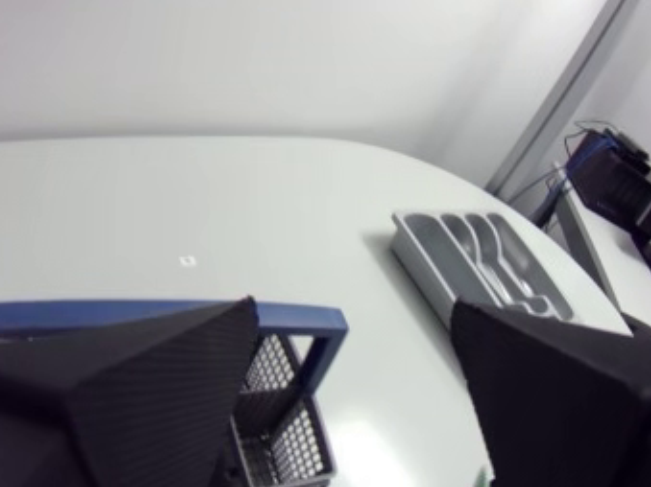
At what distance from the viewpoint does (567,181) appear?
1.30 meters

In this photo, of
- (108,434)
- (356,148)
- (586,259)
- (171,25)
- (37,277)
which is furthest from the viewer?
(586,259)

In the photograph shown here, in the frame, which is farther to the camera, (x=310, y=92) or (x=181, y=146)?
(x=310, y=92)

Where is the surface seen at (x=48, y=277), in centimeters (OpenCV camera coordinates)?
(-30.0, 4.3, 40.4)

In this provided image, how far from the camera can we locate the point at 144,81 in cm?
59.3

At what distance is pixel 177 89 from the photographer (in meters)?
0.63

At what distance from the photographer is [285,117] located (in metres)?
0.80

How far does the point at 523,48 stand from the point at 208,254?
0.96 meters

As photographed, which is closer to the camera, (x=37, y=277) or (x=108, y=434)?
(x=108, y=434)

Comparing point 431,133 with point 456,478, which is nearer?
point 456,478

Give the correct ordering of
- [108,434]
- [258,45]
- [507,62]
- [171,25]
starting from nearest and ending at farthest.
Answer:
[108,434] → [171,25] → [258,45] → [507,62]

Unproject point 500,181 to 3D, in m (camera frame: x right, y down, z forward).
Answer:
(0.423, -0.147, 0.987)

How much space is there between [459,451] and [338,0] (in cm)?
69.5

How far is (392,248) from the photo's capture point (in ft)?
2.20

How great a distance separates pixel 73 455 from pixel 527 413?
0.07 m

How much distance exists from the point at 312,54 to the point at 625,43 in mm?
1490

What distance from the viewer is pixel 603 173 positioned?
1.16 m

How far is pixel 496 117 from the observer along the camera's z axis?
1168mm

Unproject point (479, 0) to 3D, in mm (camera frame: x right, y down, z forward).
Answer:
(329, -521, 791)

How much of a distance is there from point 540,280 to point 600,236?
0.57 m

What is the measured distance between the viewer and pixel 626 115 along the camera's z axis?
1719 millimetres

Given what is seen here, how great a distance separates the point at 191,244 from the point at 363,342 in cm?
24.4

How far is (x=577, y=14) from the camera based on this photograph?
97.8cm
